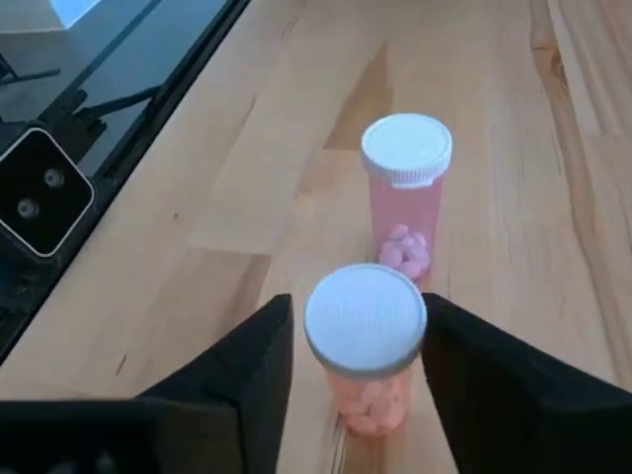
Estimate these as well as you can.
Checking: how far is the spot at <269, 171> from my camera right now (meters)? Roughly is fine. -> 0.22 meters
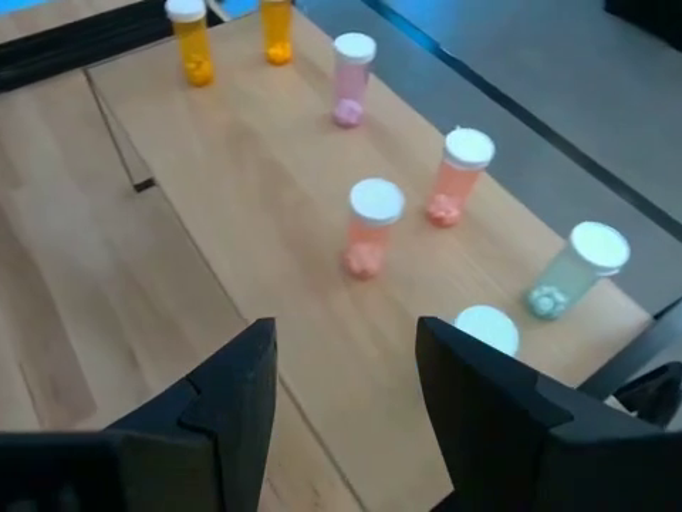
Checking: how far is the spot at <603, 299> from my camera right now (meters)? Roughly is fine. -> 0.28 meters
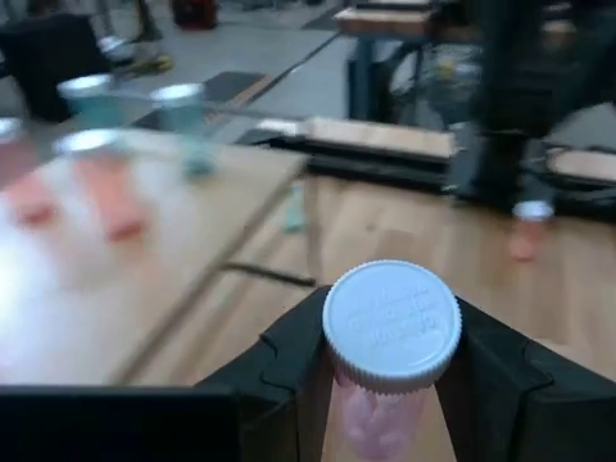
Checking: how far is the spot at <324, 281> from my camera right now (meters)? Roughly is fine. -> 0.43 meters
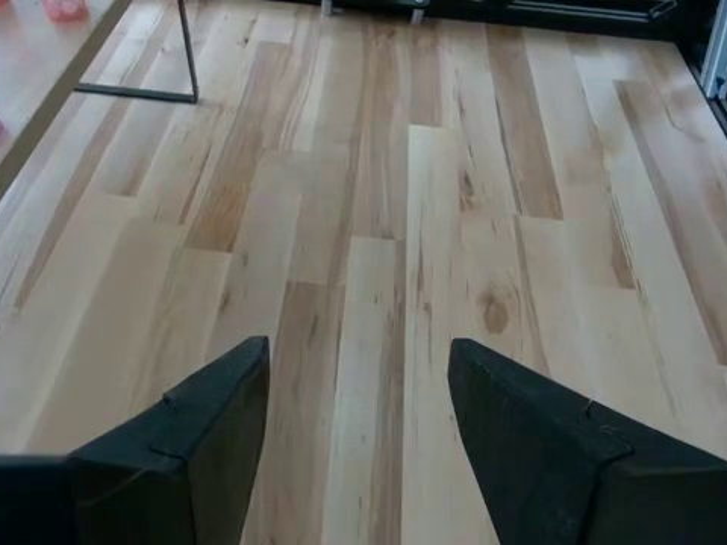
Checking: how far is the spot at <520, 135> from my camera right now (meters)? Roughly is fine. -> 0.48 meters
